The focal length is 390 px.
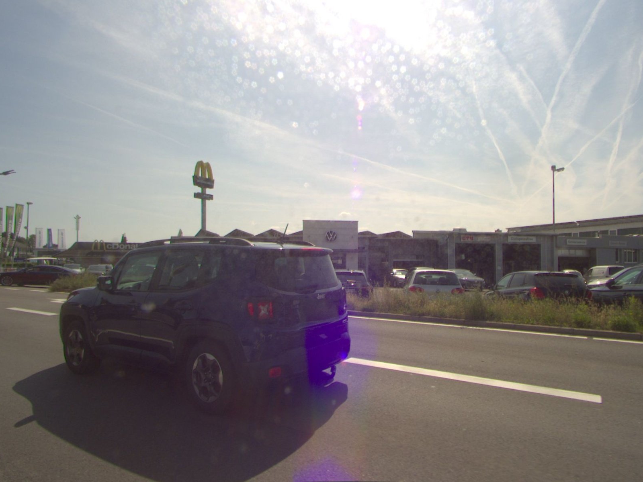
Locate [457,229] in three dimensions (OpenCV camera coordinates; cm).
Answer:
(1399, -118, 3989)

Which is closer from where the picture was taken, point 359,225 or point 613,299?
point 613,299

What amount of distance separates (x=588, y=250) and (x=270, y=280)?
1642 inches

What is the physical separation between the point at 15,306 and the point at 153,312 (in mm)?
11314

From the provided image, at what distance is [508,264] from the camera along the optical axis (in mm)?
39362

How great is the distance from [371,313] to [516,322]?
10.4ft

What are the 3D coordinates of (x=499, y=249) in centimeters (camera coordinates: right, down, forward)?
(1539, 72, 3310)

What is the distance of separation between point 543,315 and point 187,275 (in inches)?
266

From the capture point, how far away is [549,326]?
727 cm

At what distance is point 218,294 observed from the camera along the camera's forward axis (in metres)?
3.74

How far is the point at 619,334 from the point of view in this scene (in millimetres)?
6526

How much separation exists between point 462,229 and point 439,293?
104ft

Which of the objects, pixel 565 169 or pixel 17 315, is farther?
pixel 565 169

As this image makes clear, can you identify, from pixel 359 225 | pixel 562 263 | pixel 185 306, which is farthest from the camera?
pixel 562 263

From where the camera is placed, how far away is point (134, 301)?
4478 millimetres

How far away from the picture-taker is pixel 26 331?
838 cm

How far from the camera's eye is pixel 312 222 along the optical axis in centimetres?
3133

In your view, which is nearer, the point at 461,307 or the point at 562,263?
the point at 461,307

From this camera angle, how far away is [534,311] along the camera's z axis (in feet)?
25.8

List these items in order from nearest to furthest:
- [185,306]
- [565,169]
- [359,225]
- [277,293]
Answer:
1. [277,293]
2. [185,306]
3. [359,225]
4. [565,169]

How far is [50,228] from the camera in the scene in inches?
3106

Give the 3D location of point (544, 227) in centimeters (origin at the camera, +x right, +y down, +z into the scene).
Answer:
(3368, -201, 5753)

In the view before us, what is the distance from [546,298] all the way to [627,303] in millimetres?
1373
